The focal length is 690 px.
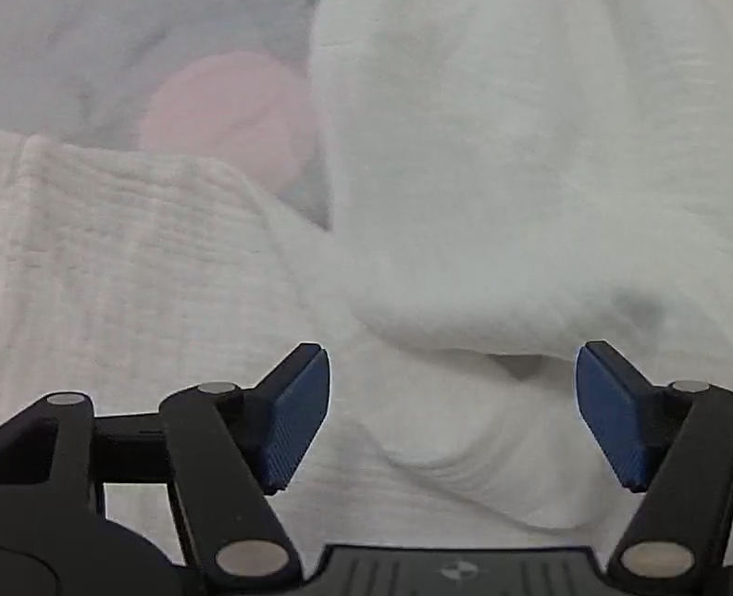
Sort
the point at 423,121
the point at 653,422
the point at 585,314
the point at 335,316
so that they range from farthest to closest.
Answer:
1. the point at 423,121
2. the point at 335,316
3. the point at 585,314
4. the point at 653,422

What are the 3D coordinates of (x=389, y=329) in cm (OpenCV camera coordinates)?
(0.7, 1.0, 22.5)

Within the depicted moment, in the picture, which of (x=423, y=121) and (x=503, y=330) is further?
(x=423, y=121)

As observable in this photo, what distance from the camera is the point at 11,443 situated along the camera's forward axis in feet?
0.297

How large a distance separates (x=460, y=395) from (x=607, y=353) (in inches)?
3.76

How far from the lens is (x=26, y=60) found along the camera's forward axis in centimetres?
26.0

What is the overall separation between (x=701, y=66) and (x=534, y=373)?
12.8 cm

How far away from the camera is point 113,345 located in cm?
21.6

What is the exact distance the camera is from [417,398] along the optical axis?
22.1cm

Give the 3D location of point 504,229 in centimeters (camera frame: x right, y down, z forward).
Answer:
(4.9, -2.4, 24.1)

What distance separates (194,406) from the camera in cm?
10.2

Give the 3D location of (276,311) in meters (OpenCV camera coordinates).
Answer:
(-0.030, 0.005, 0.227)

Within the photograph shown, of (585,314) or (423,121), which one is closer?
(585,314)

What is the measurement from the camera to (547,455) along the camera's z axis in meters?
0.217

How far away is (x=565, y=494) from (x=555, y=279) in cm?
7.1

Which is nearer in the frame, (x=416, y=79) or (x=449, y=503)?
(x=449, y=503)

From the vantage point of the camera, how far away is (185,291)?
228 millimetres

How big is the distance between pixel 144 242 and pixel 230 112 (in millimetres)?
63

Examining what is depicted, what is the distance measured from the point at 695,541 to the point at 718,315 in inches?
6.00

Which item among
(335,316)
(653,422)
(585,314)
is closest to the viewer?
(653,422)

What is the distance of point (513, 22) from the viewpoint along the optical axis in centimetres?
27.8

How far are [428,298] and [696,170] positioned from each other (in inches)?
4.11

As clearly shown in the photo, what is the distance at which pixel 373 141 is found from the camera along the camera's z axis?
0.824 feet
